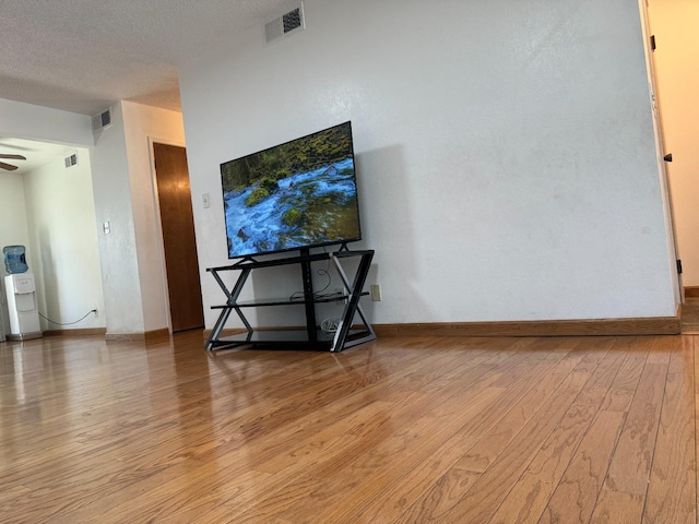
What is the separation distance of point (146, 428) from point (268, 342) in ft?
4.67

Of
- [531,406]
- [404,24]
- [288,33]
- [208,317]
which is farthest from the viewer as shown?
[208,317]

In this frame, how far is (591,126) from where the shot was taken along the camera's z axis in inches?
92.0

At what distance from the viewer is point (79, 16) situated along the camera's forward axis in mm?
3273

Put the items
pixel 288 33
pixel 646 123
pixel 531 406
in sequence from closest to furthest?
pixel 531 406, pixel 646 123, pixel 288 33

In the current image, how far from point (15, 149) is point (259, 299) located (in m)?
4.66

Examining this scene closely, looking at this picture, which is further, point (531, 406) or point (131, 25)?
point (131, 25)

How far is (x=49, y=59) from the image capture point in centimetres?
385

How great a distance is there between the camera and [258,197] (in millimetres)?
3248

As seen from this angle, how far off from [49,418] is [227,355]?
126 centimetres

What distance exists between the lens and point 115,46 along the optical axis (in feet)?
12.2

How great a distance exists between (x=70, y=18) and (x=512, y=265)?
10.7ft

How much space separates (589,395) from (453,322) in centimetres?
136

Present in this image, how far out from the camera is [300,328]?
3.54 m

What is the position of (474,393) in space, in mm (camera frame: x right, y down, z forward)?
(403, 424, 1586)

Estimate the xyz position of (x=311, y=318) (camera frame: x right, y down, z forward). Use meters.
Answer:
(-0.23, 0.34, 2.98)

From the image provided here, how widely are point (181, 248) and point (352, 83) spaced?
294 centimetres

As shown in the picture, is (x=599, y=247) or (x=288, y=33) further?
(x=288, y=33)

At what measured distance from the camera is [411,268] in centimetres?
294

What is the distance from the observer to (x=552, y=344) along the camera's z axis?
2270mm

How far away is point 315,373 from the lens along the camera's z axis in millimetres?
2174

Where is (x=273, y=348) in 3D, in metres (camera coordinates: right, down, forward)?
(-0.47, 0.54, 3.08)
